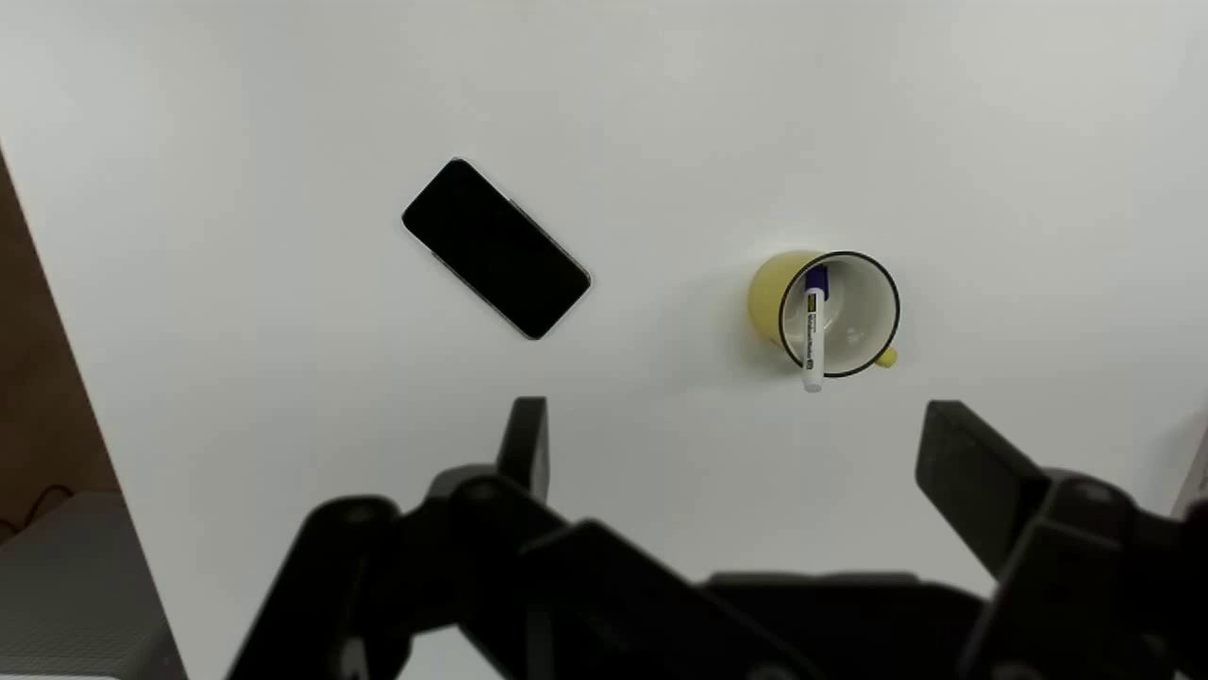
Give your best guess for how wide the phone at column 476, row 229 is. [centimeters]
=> about 7.4 centimeters
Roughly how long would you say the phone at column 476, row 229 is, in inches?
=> about 5.8 inches
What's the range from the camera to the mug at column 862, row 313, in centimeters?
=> about 55.9 centimeters
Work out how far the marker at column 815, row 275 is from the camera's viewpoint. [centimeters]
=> about 56.2 centimeters
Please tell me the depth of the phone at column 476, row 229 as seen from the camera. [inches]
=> about 21.7 inches
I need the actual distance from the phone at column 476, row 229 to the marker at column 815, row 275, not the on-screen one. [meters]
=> about 0.276 meters
